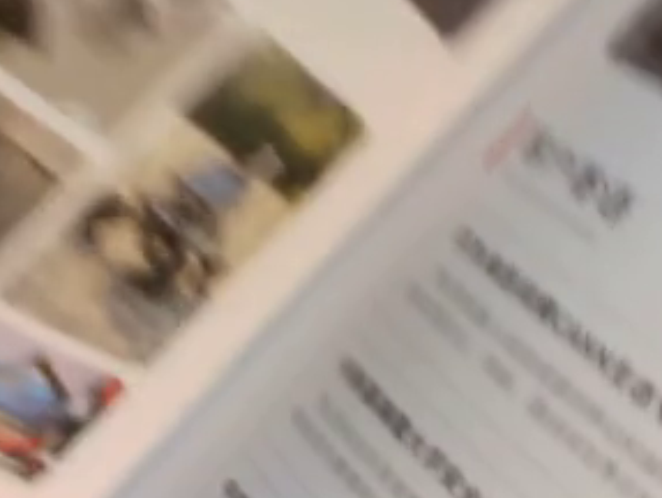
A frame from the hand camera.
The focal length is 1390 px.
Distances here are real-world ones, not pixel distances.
### distance from pixel (377, 323) to pixel (432, 326)?
roughly 1.0 cm

### Straight-line distance, pixel (310, 346) to pixel (640, 109)?
roughly 6.8 cm

### Distance, pixel (19, 473) to pixel (527, 436)?
roughly 9.5 cm

### please estimate depth for pixel (227, 494)
roughly 24.8 cm

